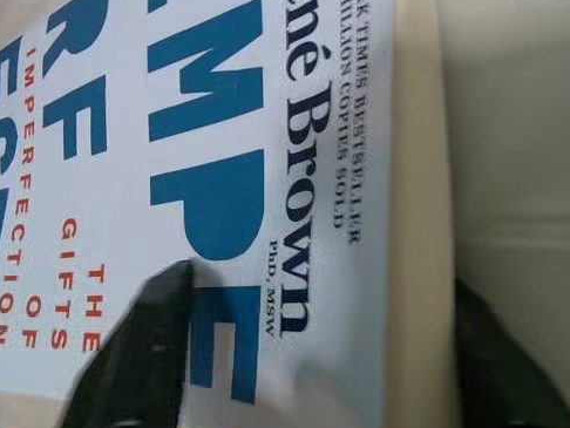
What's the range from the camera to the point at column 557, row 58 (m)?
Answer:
approximately 0.086 metres
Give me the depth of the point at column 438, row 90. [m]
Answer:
approximately 0.091 metres
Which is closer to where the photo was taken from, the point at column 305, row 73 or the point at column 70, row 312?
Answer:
the point at column 305, row 73
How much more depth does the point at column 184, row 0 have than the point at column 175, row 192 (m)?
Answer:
approximately 0.022 metres
